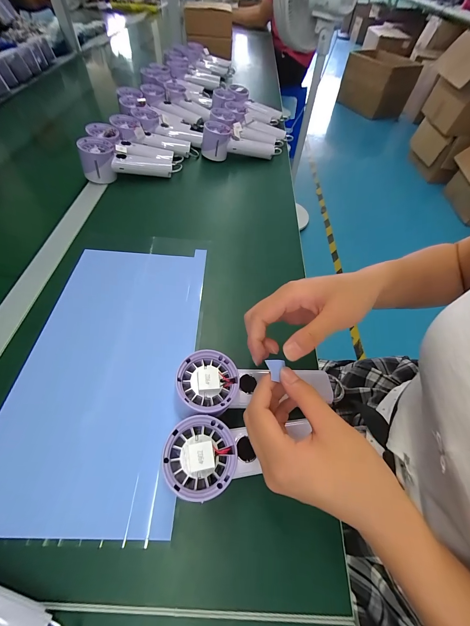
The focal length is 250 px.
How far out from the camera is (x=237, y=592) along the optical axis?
0.217 metres

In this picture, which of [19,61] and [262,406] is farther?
[19,61]

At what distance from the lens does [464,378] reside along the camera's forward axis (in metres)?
0.186

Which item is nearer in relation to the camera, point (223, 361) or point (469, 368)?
point (469, 368)

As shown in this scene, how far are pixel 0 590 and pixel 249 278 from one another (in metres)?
0.529

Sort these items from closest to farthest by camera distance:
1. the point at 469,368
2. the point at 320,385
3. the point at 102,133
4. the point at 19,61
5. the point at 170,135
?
the point at 469,368, the point at 320,385, the point at 102,133, the point at 170,135, the point at 19,61

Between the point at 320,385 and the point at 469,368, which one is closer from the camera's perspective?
the point at 469,368

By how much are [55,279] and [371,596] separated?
0.571 metres

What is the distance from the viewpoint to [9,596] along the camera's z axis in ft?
0.628

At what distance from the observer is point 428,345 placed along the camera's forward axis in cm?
23.5

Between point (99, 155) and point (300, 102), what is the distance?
2.057m

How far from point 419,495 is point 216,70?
51.98 inches

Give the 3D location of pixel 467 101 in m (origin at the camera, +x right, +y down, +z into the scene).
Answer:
(1.470, -1.342, 1.599)

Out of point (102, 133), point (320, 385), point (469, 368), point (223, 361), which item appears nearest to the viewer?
point (469, 368)

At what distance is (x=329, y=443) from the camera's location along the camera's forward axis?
7.04 inches

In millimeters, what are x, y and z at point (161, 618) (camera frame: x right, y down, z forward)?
(-59, 244, 202)

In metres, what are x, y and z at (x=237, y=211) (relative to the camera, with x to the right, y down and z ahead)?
(0.006, -0.233, 0.578)

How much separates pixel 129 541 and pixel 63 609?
0.184 ft

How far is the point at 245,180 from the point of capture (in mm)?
603

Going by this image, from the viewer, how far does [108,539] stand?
0.223 meters

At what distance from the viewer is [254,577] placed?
228mm

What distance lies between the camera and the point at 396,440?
0.275 metres

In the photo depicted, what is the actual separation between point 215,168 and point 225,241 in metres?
0.192
